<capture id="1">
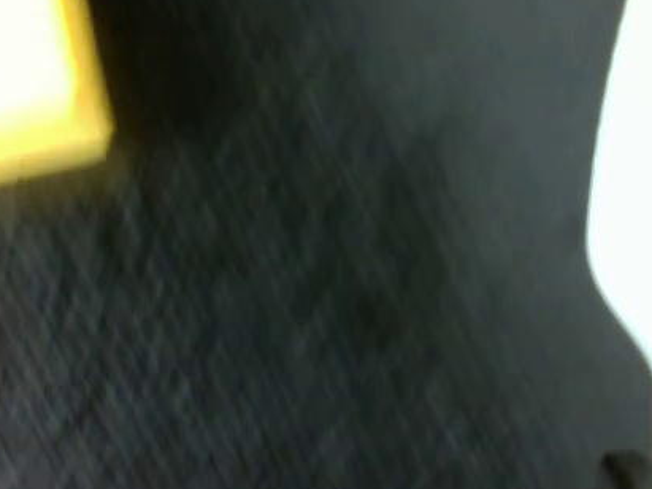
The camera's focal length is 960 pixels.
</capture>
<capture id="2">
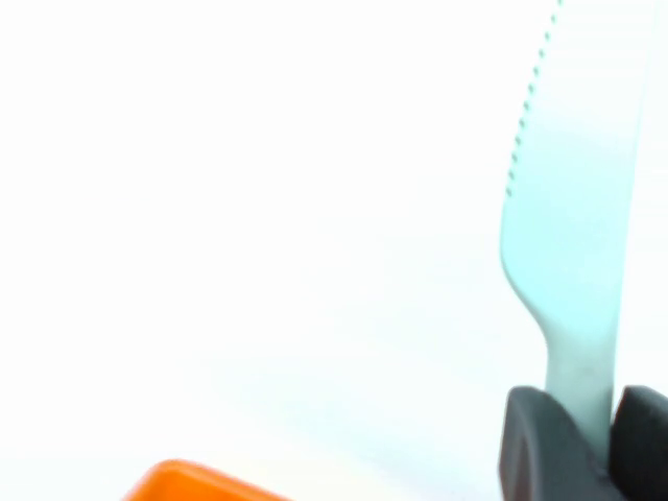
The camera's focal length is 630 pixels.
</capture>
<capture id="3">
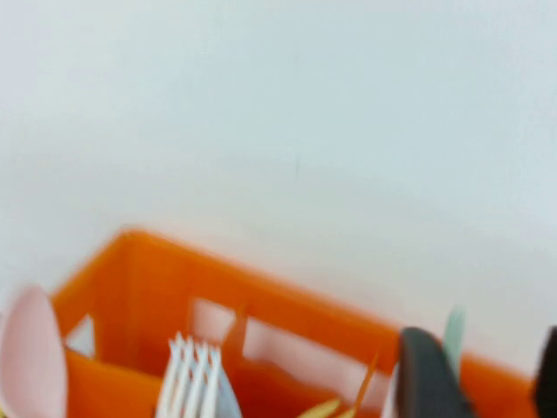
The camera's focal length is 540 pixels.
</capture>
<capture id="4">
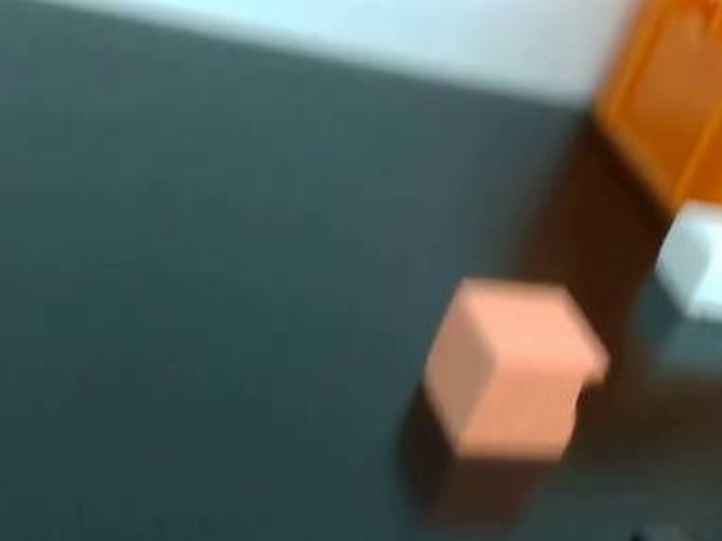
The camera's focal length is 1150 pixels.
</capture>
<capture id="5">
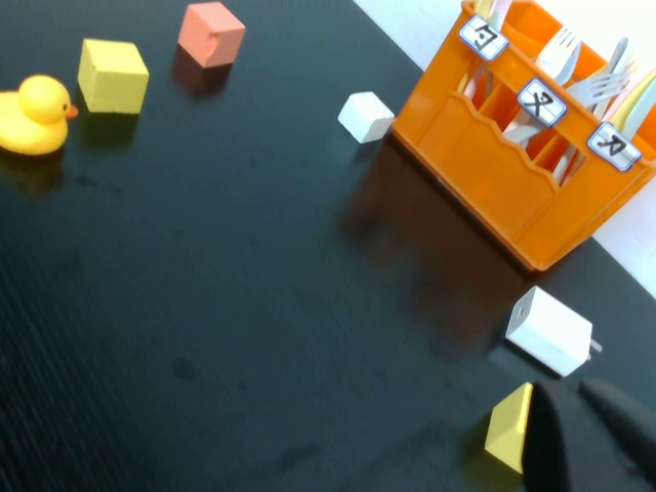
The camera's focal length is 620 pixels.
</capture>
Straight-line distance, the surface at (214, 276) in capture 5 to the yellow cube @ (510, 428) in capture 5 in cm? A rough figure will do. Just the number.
21
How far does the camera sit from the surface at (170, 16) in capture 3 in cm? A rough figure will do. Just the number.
26
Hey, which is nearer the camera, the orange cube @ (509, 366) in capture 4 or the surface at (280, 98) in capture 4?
orange cube @ (509, 366) in capture 4
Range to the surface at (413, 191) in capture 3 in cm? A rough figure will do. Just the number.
27
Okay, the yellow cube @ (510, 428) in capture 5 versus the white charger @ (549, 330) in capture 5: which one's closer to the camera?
yellow cube
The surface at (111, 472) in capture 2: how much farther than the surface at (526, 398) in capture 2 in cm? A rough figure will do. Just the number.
28
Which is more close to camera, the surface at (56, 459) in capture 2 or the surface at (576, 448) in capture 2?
surface at (576, 448) in capture 2
